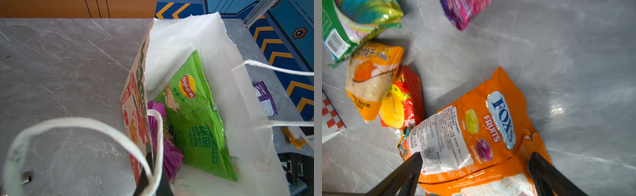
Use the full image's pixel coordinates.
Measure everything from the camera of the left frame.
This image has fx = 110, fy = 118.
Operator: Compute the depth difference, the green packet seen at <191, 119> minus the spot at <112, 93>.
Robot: Roughly -15.2 cm
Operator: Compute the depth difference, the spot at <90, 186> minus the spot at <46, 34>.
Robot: Roughly -11.0 cm
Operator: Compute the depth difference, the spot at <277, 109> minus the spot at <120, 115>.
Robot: Roughly 12.6 cm
